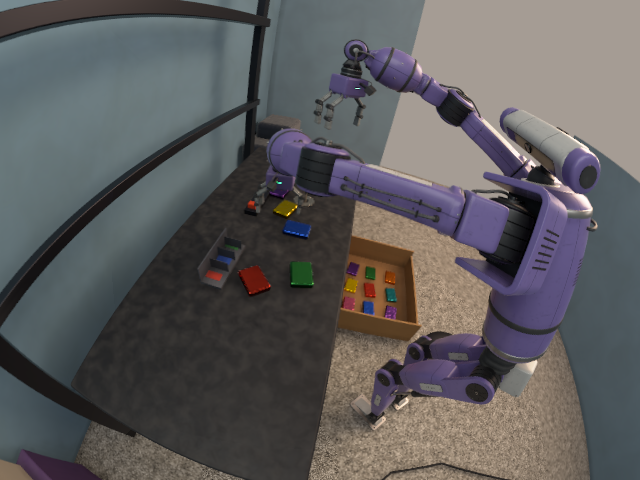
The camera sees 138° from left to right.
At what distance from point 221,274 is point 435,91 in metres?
0.892

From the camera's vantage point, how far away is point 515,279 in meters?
0.332

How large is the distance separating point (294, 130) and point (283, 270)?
51.0cm

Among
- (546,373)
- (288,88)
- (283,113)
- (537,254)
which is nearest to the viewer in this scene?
(537,254)

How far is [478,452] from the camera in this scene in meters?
1.019

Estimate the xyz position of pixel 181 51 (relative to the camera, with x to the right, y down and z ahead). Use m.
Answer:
(-0.725, -0.987, 1.015)

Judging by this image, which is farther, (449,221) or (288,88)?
(288,88)

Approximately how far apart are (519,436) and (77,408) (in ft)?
7.727

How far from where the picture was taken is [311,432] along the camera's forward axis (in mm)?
550

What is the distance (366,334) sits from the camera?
1.607 m

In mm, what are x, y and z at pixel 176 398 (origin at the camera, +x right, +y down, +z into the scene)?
(-375, 415, 540)

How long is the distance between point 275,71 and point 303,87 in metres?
0.343

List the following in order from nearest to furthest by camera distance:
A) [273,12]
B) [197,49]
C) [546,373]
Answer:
[197,49] < [546,373] < [273,12]

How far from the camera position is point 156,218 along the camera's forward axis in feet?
4.327

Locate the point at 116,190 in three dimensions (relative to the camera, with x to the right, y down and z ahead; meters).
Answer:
(-0.634, -0.154, 0.651)

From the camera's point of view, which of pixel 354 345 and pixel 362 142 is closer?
pixel 354 345

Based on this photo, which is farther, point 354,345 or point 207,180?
point 207,180

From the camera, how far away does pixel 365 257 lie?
2119 mm

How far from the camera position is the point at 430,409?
49.16 inches

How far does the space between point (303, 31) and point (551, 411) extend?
3929mm

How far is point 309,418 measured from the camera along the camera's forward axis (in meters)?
0.578

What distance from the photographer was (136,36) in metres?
0.690

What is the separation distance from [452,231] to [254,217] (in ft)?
2.977
